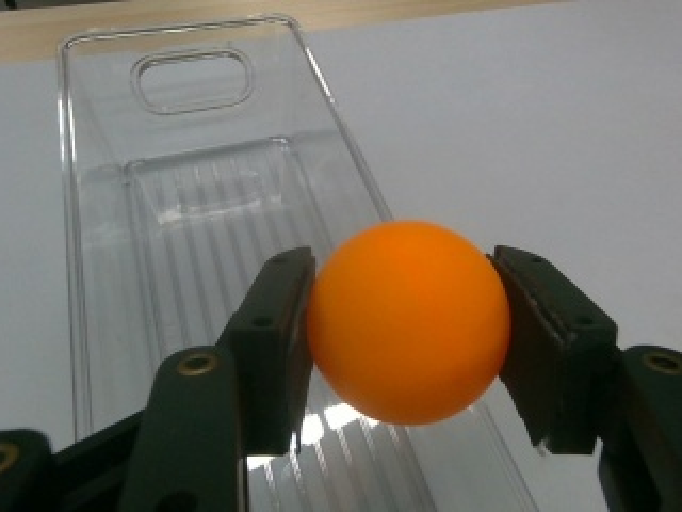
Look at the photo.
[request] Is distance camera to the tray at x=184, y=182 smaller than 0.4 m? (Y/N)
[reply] Y
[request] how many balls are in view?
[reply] Just one.
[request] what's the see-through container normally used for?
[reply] It's normally used for storing and organizing small items.
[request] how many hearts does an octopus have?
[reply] An octopus has three hearts.
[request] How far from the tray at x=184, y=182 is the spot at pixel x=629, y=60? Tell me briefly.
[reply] Just about 0.340 m.
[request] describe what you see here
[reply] A dark two-fingered gripper is holding an orange ball above a clear plastic bin on a pale surface.
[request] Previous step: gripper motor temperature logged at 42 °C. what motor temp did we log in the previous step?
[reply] The gripper motor temperature was logged at 42 °C.
